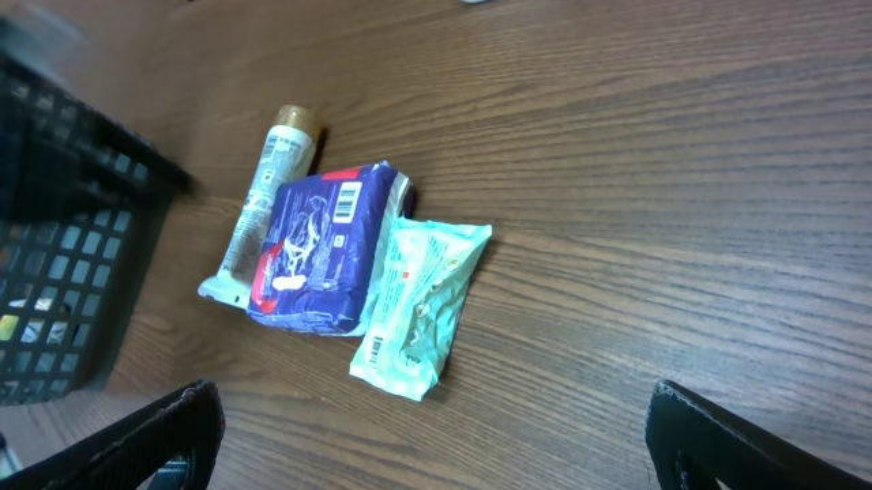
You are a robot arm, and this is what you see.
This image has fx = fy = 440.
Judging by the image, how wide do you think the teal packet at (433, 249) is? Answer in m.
About 0.058 m.
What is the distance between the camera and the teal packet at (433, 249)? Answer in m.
About 0.310 m.
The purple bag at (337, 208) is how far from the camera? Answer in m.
About 0.334 m.
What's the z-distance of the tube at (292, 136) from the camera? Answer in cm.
About 41.2 cm.
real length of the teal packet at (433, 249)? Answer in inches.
About 4.8 in.
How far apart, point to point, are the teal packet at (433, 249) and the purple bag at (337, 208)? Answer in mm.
About 82 mm.
